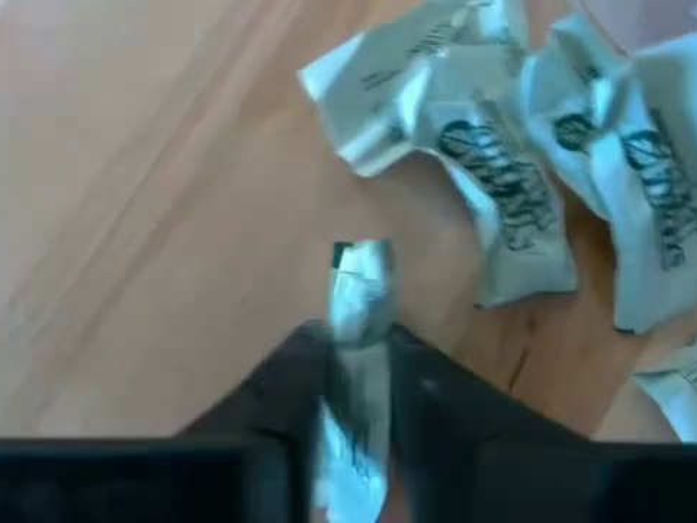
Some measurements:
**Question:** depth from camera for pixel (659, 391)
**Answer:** 11 centimeters

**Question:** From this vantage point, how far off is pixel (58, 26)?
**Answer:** 11 centimeters

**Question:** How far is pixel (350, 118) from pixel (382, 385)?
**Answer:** 6 centimeters

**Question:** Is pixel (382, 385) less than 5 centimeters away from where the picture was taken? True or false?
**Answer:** false

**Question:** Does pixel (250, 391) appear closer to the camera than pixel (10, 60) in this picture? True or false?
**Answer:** true

